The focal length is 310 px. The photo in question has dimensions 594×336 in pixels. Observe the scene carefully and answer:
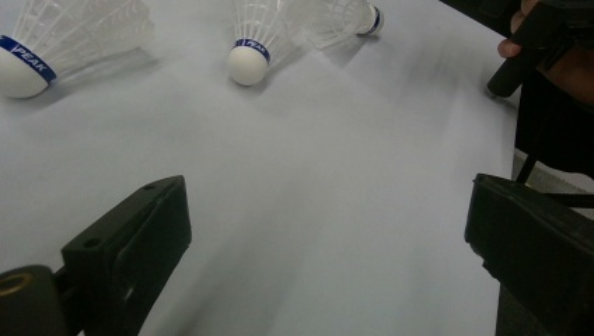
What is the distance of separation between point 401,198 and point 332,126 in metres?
0.065

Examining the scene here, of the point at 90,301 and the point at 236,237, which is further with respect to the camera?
the point at 236,237

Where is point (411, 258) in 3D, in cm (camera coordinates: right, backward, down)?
(6.2, -16.6, 4.9)

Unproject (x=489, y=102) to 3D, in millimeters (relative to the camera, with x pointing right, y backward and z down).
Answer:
(184, -289, -63)

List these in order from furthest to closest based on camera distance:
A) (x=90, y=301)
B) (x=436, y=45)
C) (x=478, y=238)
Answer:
(x=436, y=45)
(x=478, y=238)
(x=90, y=301)

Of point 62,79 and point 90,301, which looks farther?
point 62,79

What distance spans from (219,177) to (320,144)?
6.9cm

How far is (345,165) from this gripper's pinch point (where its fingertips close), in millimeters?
81

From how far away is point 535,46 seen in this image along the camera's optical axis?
0.549ft

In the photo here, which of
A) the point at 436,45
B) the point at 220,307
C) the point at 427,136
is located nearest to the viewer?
the point at 220,307

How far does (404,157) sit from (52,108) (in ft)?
0.692

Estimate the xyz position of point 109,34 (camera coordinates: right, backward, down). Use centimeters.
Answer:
(-10.4, -16.8, -7.5)

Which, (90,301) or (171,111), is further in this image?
(171,111)

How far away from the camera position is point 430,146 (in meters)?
0.226

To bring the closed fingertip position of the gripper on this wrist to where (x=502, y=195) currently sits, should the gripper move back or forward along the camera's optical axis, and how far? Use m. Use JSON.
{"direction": "back", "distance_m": 0.043}

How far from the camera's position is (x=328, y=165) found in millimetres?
187

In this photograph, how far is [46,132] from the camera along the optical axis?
0.150 meters

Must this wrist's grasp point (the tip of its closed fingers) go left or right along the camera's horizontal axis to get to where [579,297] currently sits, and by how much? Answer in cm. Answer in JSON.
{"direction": "right", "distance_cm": 4.3}

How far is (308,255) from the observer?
15.0cm

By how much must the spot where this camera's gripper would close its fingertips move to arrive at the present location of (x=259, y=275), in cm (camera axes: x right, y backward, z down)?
(-2.7, -2.5, 4.1)

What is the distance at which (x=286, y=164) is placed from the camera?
0.179 m

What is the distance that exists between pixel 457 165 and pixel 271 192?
144mm

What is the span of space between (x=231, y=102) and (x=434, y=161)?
5.80 inches

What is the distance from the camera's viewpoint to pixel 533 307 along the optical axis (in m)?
0.064

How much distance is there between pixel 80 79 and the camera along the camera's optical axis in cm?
17.4

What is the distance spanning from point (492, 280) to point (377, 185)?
8.3 centimetres

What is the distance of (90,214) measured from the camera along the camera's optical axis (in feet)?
0.436
